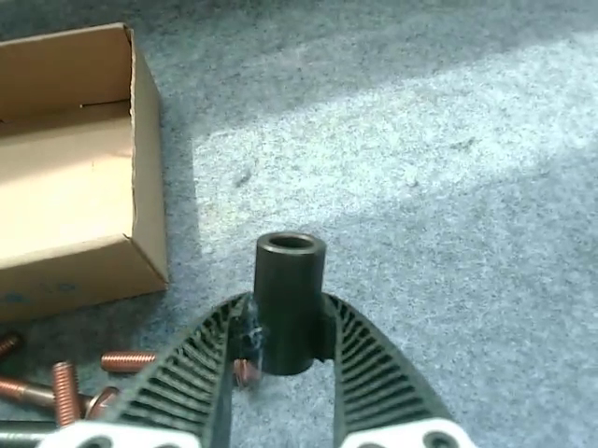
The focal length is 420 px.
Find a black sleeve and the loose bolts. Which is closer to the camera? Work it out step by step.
Black sleeve: pixel (289, 279), depth ≈ 11.0 cm
Loose bolts: pixel (125, 361), depth ≈ 19.3 cm
Depths: 11.0 < 19.3
Answer: black sleeve
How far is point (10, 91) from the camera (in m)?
0.265
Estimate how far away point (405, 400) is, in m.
0.084
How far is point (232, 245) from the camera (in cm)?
23.0
